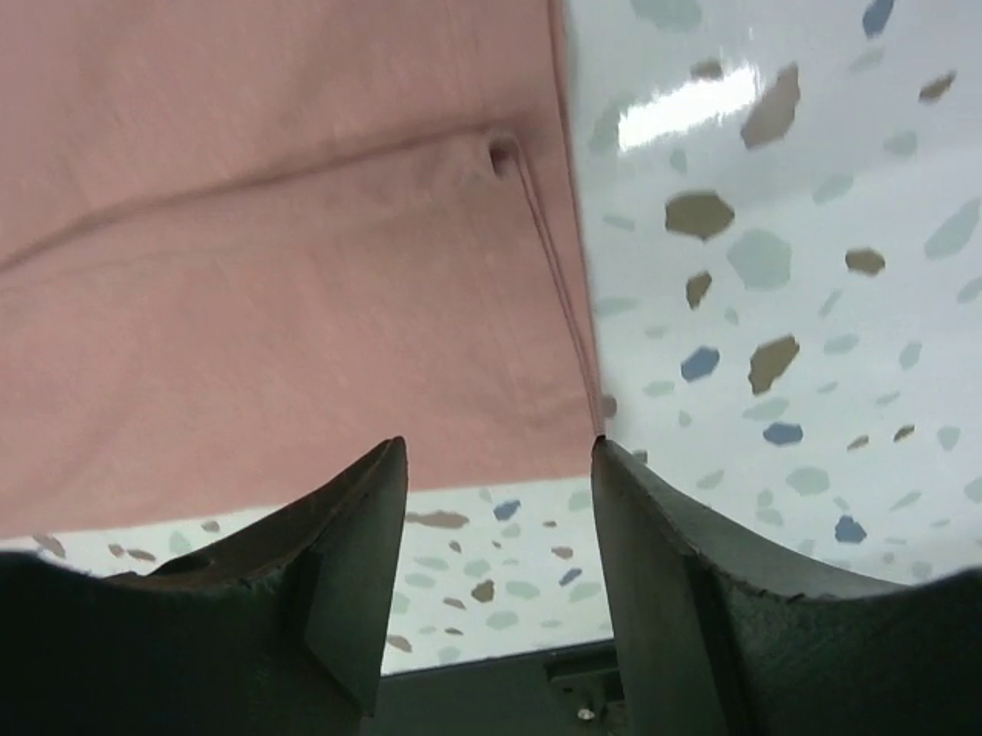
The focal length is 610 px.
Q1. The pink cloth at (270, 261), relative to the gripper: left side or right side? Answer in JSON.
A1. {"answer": "left"}

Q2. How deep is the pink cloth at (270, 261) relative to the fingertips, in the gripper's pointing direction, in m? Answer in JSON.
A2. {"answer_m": 0.077}

